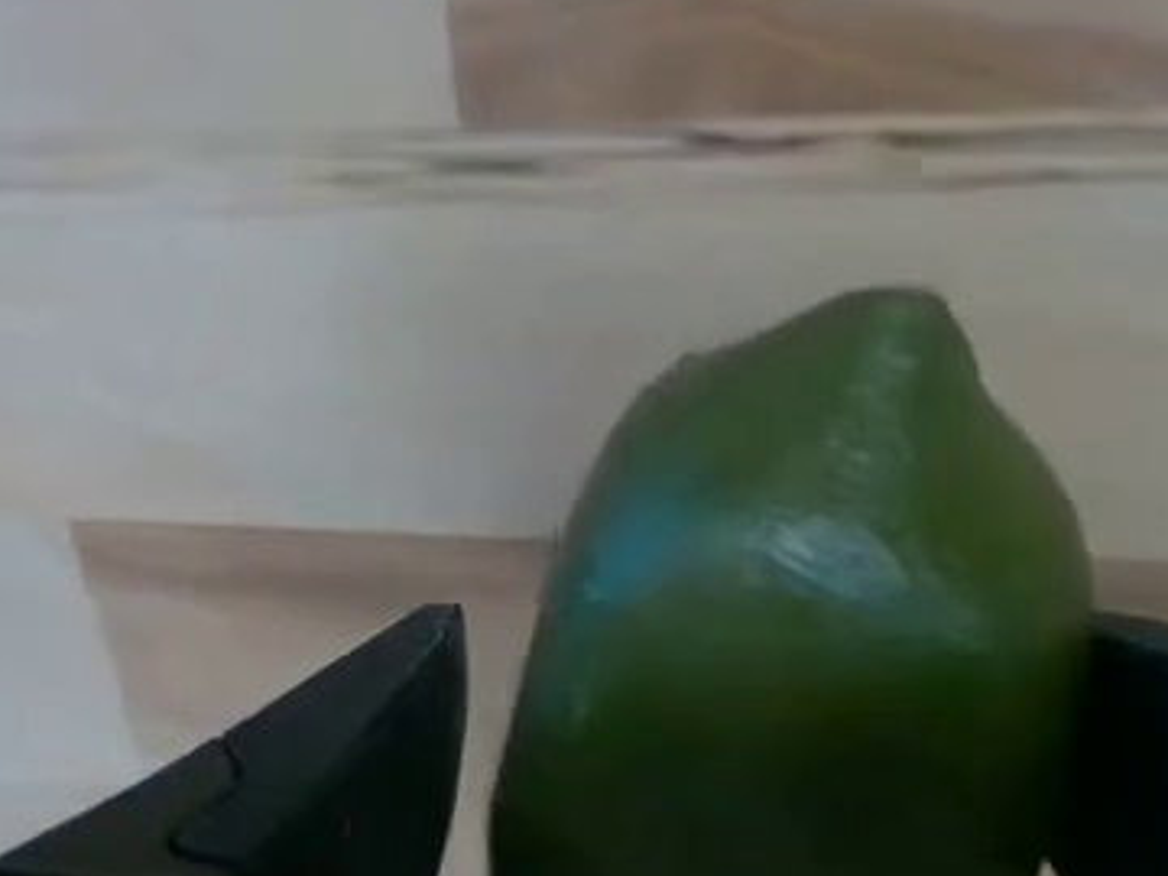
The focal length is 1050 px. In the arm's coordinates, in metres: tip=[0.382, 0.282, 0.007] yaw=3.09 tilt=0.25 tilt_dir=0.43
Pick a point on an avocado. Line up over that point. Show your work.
Avocado: pixel (773, 819)
Where the gripper would land: (731, 643)
Offset right in the image ≈ 0.007 m
Offset up in the image ≈ 0.002 m
Image right, in the arm's axes = (cos(yaw), sin(yaw)) = (cos(3.09), sin(3.09)) = (-0.999, 0.052)
Image up, in the arm's axes = (-sin(yaw), cos(yaw)) = (-0.052, -0.999)
Move = offset right · image right + offset up · image up = 0.007 · (-0.999, 0.052) + 0.002 · (-0.052, -0.999) = (-0.007, -0.002) m
Target = tip + move = (0.382, 0.282) + (-0.007, -0.002) = (0.375, 0.280) m
Distance to move = √((-0.007)² + (-0.002)²) = 0.007 m
Lined up already (within 0.02 m)? 0.007 < 0.02, so yes
